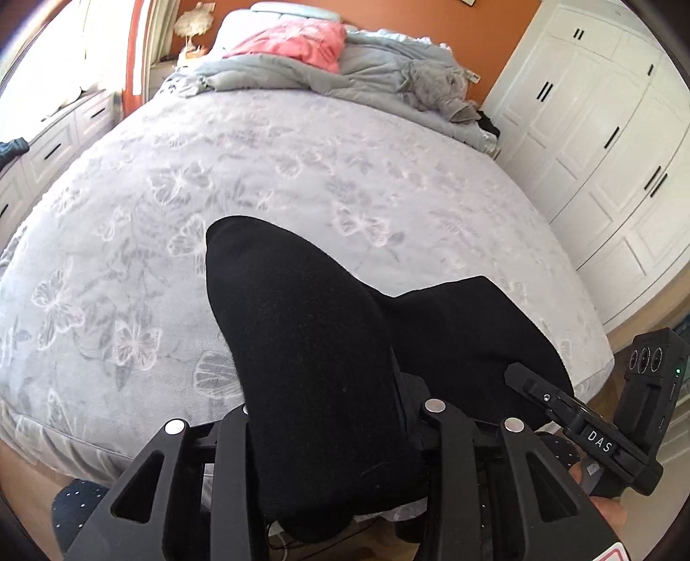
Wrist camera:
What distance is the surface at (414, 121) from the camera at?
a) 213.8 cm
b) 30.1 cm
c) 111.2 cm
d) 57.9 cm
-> c) 111.2 cm
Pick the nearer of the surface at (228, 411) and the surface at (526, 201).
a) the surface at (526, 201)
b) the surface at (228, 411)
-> b) the surface at (228, 411)
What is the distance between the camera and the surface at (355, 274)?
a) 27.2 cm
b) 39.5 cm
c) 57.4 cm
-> b) 39.5 cm
